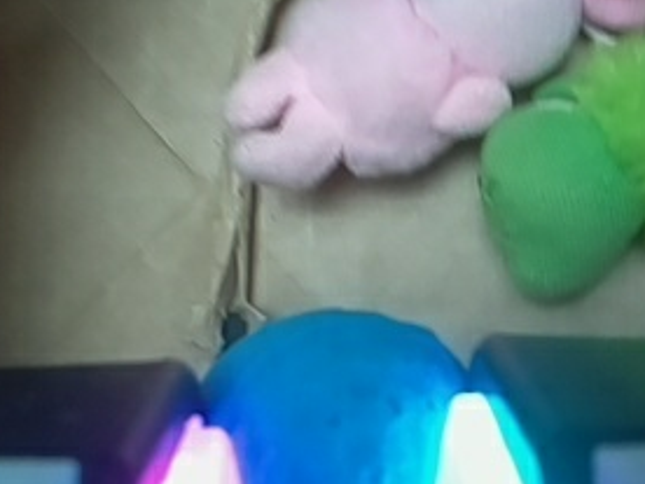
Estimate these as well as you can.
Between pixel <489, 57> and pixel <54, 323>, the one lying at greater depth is pixel <54, 323>.
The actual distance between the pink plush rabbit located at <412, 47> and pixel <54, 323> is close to 11.4 centimeters.
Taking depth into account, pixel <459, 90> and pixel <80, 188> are 10.0 centimeters apart.
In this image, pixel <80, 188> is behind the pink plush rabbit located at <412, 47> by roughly 4.3 centimeters.
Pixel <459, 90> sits 15.4 centimeters from the camera.
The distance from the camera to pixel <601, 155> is 14.7 centimeters.
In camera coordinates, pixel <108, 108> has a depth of 19.3 centimeters.
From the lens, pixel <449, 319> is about 18.3 centimeters away.
